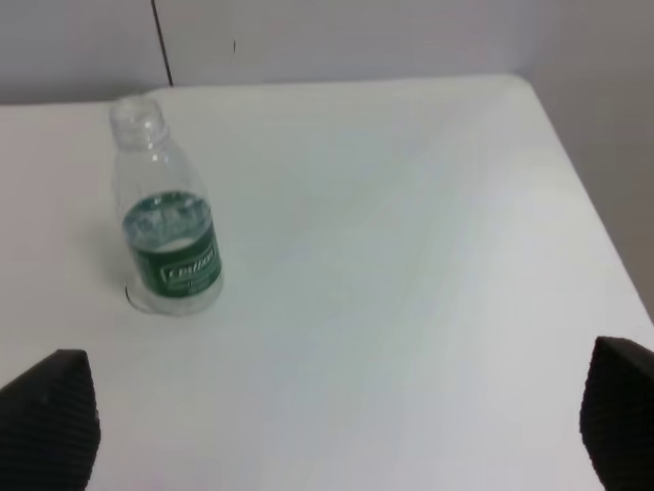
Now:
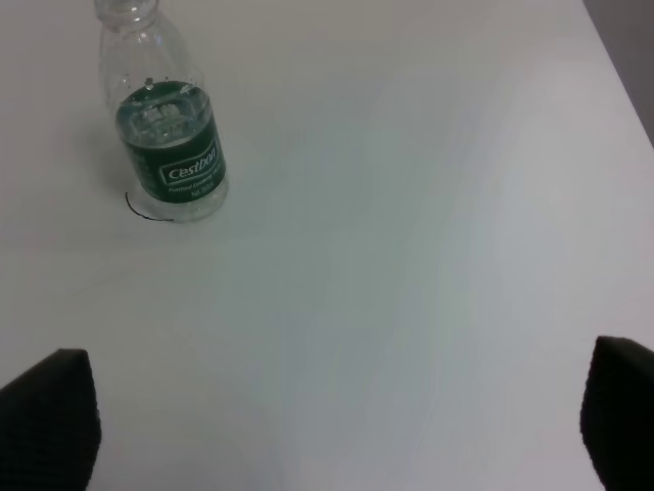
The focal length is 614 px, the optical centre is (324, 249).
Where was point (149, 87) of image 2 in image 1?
[156, 199]
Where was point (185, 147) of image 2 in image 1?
[185, 250]
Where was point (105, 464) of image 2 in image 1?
out of view
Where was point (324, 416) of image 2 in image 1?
out of view
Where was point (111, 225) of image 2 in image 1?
[111, 318]
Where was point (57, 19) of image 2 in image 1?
[69, 124]
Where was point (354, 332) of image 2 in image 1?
[337, 426]
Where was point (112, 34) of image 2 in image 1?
[126, 155]
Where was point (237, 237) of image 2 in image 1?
[229, 331]
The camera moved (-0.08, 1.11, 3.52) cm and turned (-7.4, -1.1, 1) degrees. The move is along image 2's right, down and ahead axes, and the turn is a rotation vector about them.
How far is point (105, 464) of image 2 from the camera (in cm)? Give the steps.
Match in image 1: out of view, so can't triangulate
Depth: about 33.8 cm
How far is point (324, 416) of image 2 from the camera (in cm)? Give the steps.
Match in image 1: out of view, so can't triangulate
Depth: about 35.3 cm
